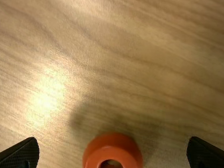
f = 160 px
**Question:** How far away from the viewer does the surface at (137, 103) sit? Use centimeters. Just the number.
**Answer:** 11.5

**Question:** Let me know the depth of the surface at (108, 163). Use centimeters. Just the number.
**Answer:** 11.9

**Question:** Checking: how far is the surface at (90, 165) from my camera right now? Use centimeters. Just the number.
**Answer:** 10.2

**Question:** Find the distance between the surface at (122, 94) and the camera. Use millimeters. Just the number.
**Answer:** 114

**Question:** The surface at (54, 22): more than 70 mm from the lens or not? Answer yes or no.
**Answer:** Yes.

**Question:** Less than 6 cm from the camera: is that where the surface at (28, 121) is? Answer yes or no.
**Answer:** No.

